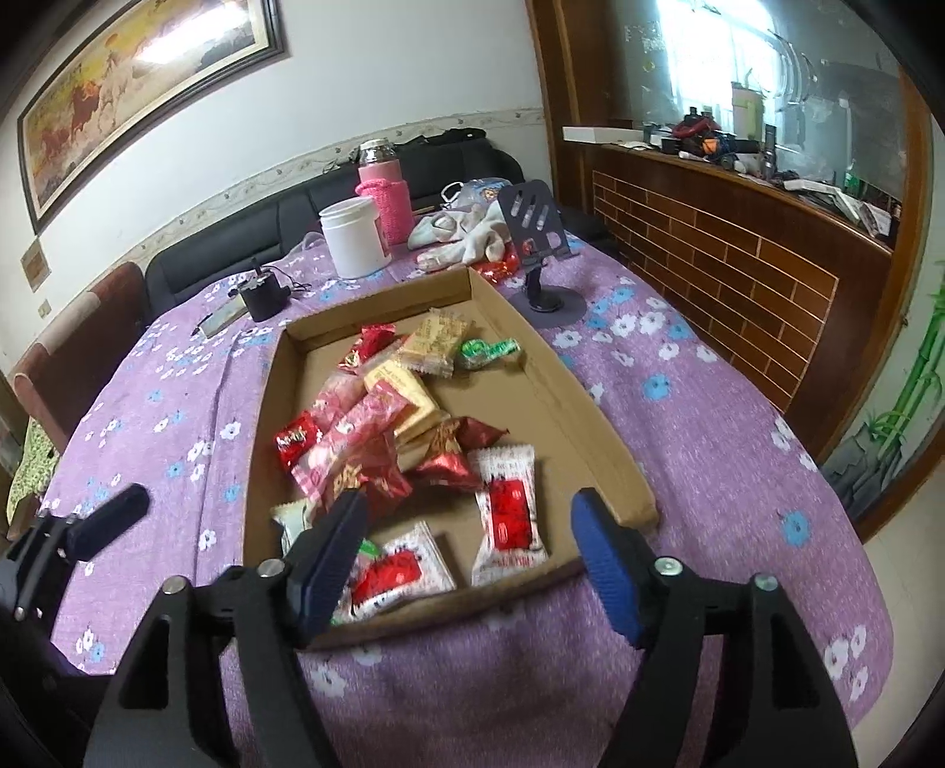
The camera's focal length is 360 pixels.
Would a ruler show the red label at (507, 494) as wider than 9 mm? Return a boolean.
true
In this picture, how far from the camera is the red label at (507, 494)? Roughly is fine.
186 mm
